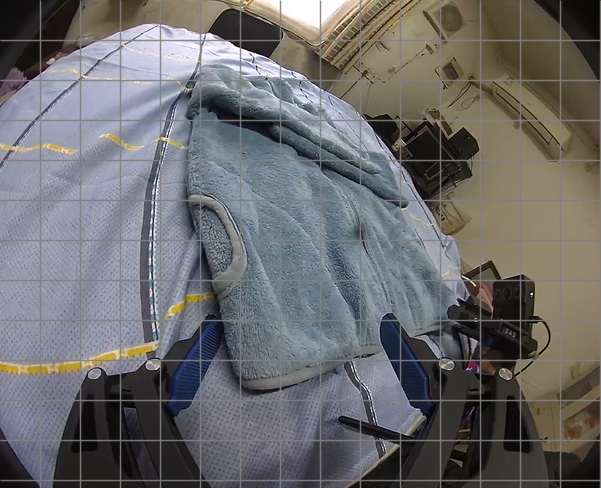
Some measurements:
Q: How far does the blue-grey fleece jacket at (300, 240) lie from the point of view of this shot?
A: 0.166 meters
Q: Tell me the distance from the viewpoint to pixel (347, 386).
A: 0.133 meters
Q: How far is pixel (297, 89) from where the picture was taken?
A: 0.514 meters
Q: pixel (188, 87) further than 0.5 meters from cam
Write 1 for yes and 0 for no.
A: 0
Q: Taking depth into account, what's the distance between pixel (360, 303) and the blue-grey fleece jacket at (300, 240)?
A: 0.064 meters
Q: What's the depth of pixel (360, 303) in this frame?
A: 0.163 meters
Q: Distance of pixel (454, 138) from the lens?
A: 1.372 meters
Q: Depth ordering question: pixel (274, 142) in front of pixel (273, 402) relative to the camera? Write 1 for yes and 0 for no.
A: 0
